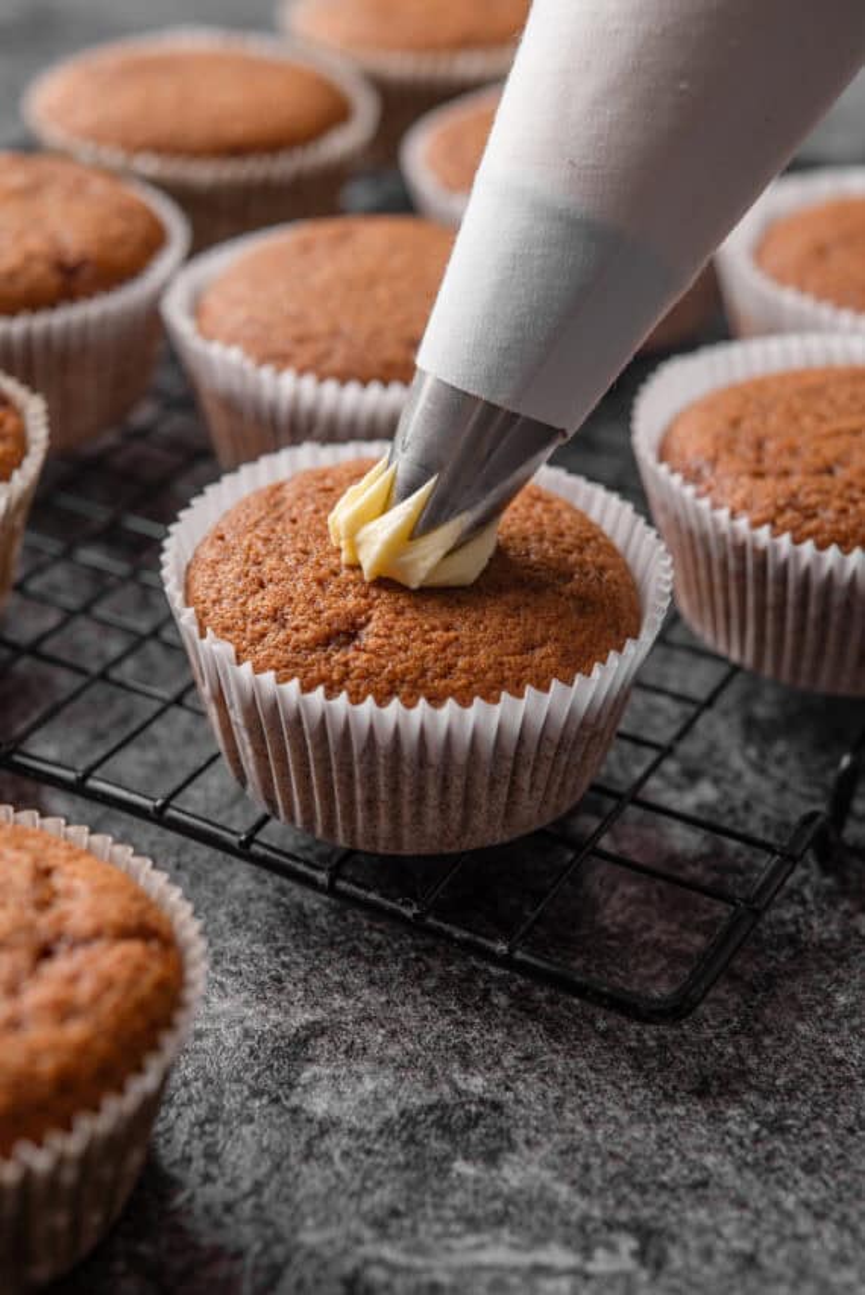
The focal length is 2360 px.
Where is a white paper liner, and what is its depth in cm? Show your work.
Position in the image: (422, 742)
Edge pixels: (199, 687), (613, 724)
Span in the image = sqrt((613 - 199)^2 + (724 - 687)^2) = 416 px
Physical span ≈ 5.8 cm
Depth = focal length * physical span / span in the image = 2360 * 5.8 / 416 = 32.9 cm
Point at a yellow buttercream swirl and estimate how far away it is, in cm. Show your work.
Position in the image: (393, 536)
Edge pixels: (334, 508), (483, 567)
Span in the image = sqrt((483 - 334)^2 + (567 - 508)^2) = 160 px
Physical span ≈ 2.2 cm
Depth = focal length * physical span / span in the image = 2360 * 2.2 / 160 = 32.5 cm
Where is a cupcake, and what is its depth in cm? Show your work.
Position in the image: (408, 660)
Edge pixels: (181, 633), (632, 678)
Span in the image = sqrt((632 - 181)^2 + (678 - 633)^2) = 453 px
Physical span ≈ 6.4 cm
Depth = focal length * physical span / span in the image = 2360 * 6.4 / 453 = 33.3 cm
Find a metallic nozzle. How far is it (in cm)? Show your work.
Position in the image: (465, 454)
Edge pixels: (393, 443), (547, 458)
Span in the image = sqrt((547 - 393)^2 + (458 - 443)^2) = 155 px
Physical span ≈ 2.0 cm
Depth = focal length * physical span / span in the image = 2360 * 2.0 / 155 = 30.5 cm
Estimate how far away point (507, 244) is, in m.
0.29
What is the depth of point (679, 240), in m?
0.29
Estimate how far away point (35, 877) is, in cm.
29.1
